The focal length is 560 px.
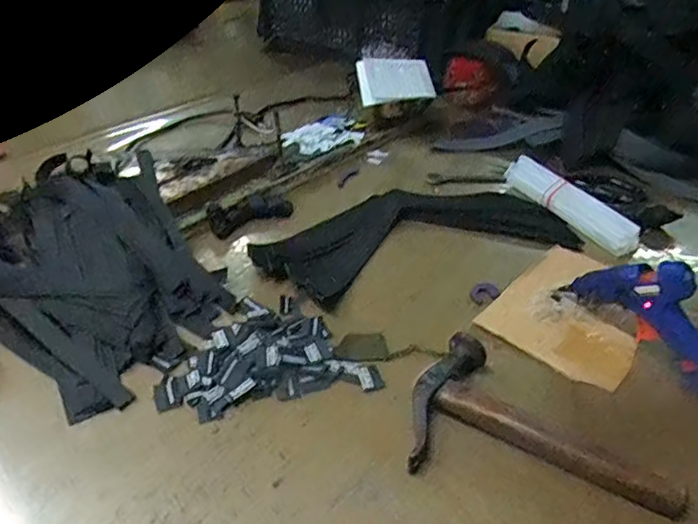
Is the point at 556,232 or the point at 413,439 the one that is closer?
the point at 413,439

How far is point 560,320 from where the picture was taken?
1.680 ft

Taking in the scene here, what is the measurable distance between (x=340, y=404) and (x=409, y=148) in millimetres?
480

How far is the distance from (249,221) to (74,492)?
345mm

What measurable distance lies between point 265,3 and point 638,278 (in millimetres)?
1017

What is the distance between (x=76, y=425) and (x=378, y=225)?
365 millimetres

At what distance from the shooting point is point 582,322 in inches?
20.04

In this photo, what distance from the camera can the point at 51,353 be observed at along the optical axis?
462mm

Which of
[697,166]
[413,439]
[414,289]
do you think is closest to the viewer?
[413,439]

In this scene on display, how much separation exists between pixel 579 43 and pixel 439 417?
3.329 feet

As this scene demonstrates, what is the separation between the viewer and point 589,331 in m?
0.503

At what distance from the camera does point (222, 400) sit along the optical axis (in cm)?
43.6

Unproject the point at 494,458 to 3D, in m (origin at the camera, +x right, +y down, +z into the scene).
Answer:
(0.105, 0.142, 0.403)

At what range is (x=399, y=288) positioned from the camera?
1.828 ft

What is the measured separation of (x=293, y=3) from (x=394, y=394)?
91.5cm

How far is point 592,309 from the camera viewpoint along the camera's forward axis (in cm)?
51.4

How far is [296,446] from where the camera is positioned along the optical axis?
407mm

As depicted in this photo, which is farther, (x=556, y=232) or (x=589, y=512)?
(x=556, y=232)

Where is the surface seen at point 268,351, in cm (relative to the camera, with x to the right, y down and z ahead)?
(-6.7, 7.4, 46.5)

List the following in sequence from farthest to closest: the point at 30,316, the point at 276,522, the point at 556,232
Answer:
the point at 556,232, the point at 30,316, the point at 276,522

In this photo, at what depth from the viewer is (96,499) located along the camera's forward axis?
372 millimetres

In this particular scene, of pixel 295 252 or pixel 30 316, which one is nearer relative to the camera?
pixel 30 316

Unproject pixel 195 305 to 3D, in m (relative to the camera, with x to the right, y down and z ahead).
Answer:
(-0.145, 0.041, 0.526)
